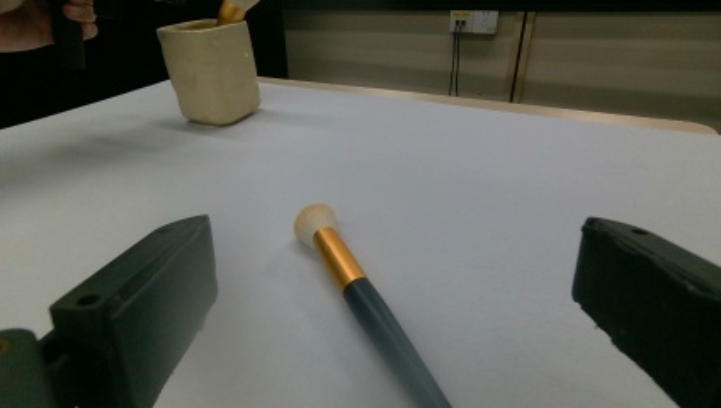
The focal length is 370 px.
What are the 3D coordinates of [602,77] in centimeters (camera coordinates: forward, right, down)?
(130.7, 86.6, -45.1)

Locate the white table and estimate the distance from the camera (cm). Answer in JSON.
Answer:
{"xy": [512, 189], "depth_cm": 28.9}

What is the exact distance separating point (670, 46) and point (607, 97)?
0.711 ft

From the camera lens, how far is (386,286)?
0.692 feet

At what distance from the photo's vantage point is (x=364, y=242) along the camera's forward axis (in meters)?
0.24

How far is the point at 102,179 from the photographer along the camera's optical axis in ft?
1.12

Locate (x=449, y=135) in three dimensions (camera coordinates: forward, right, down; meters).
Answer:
(0.388, 0.095, -0.072)

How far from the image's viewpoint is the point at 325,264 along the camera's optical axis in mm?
214

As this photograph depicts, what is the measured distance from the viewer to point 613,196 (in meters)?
0.27

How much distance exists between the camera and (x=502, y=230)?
0.813ft

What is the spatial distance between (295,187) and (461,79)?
4.507 feet

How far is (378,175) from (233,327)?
6.92 inches

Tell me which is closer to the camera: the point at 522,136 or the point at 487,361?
the point at 487,361

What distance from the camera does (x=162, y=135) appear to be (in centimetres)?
43.1

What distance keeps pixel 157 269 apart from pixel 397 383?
0.13 m

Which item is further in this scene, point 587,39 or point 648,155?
point 587,39

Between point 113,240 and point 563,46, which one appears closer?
point 113,240

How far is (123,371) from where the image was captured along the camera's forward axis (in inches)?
2.22
